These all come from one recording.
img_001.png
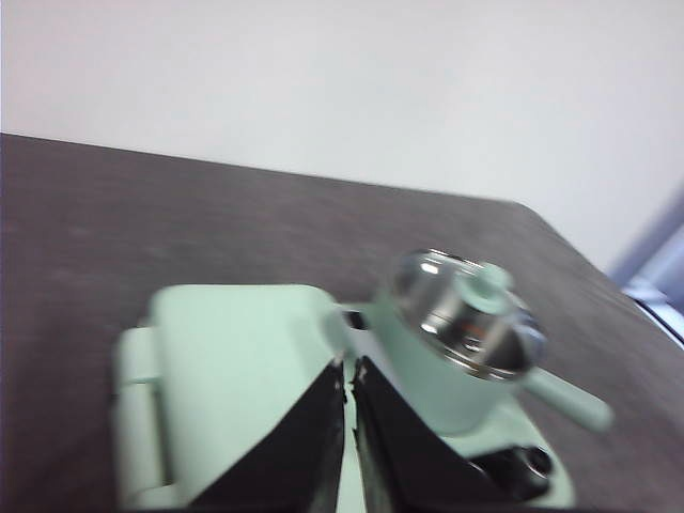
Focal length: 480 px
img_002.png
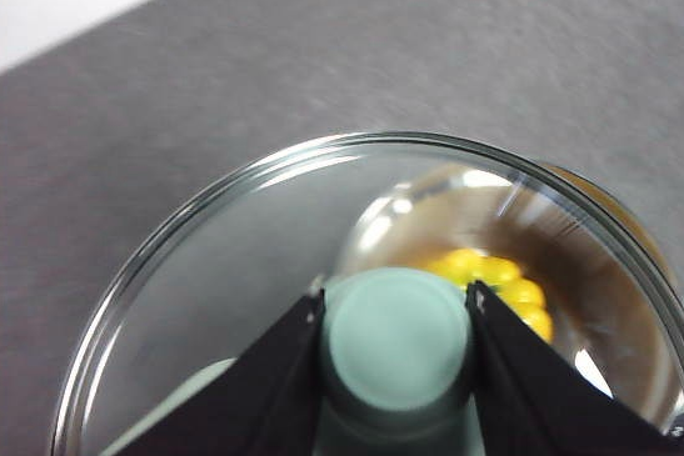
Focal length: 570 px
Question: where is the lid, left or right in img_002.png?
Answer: right

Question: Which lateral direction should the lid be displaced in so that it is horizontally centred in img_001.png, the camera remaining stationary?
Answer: left

